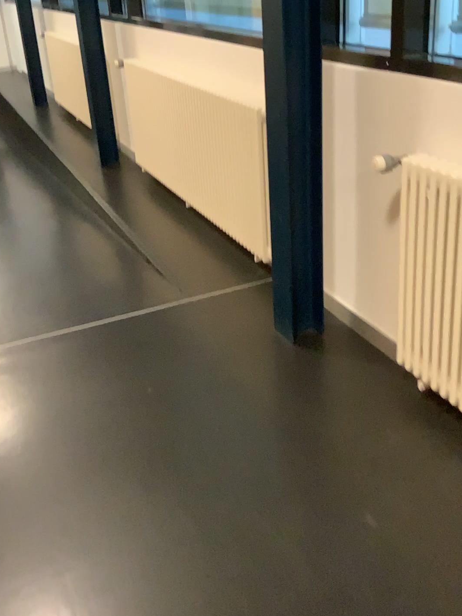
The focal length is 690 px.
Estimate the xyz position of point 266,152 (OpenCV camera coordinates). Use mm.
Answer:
(142, -622, 2732)

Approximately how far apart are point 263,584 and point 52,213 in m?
3.74

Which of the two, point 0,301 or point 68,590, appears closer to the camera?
point 68,590

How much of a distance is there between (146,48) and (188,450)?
3161mm

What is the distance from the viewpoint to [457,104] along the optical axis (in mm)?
1980

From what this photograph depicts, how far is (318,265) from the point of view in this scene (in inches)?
110

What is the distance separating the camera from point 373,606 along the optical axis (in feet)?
5.58

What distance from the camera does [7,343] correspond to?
3065 millimetres

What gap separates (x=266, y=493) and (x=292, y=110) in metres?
1.33

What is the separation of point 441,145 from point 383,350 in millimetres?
931

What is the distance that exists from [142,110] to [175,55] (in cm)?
64

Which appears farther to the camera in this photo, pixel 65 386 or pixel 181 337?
pixel 181 337

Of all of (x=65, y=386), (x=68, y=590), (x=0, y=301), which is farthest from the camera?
(x=0, y=301)

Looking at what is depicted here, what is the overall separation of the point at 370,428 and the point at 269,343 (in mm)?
693

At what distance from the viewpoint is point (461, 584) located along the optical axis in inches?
68.5

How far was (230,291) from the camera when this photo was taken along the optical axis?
11.0 ft

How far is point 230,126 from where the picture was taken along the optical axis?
11.0ft

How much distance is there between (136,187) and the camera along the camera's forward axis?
490cm

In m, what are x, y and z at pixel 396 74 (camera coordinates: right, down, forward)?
(0.54, -0.77, 2.21)

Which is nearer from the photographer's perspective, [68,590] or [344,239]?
[68,590]

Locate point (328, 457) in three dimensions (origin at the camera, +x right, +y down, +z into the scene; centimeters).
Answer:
(31, 47, 221)

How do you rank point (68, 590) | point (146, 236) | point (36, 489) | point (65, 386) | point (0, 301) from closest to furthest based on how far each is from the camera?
point (68, 590) < point (36, 489) < point (65, 386) < point (0, 301) < point (146, 236)

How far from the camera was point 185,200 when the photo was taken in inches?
170
